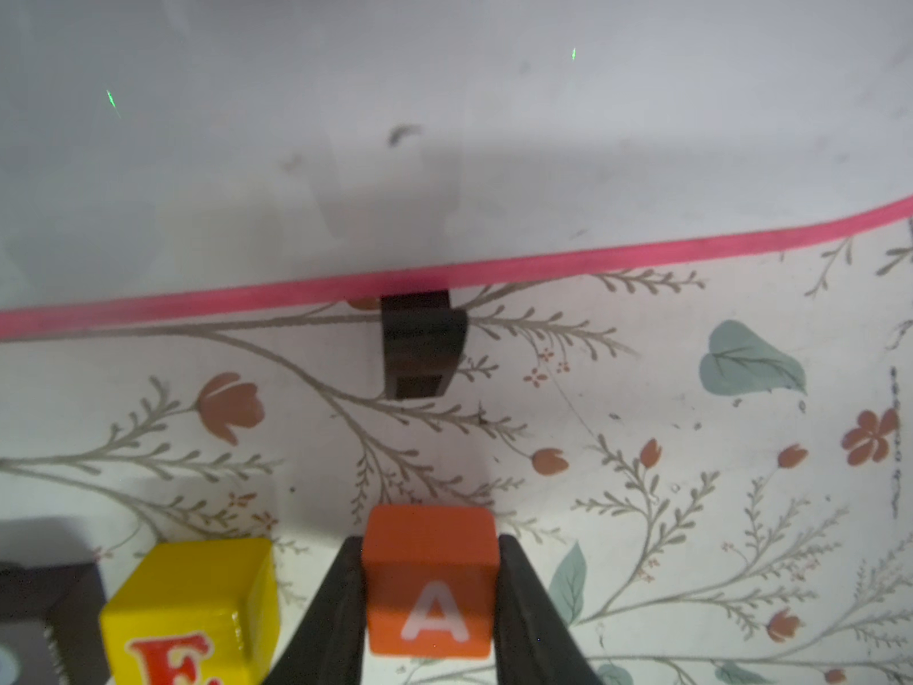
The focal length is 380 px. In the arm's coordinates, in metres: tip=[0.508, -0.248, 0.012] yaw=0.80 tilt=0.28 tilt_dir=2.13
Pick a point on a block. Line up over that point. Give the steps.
Block: at (429, 548)
Going straight down, the gripper lands at: (440, 556)
Error right in the image: about -0.002 m
Error up in the image: about 0.009 m
Image right, in the arm's axes = (cos(yaw), sin(yaw)) = (cos(0.80), sin(0.80)) = (0.697, 0.717)
Image up, in the arm's axes = (-sin(yaw), cos(yaw)) = (-0.717, 0.697)
Move = error right * image right + error up * image up = -0.002 * (0.697, 0.717) + 0.009 * (-0.717, 0.697) = (-0.008, 0.005) m
Goal = tip + move = (0.508, -0.248) + (-0.008, 0.005) = (0.500, -0.243) m
Length of the move = sqrt((-0.008)^2 + 0.005^2) = 0.009 m
Lined up already (within 0.02 m)? 0.009 < 0.02, so yes
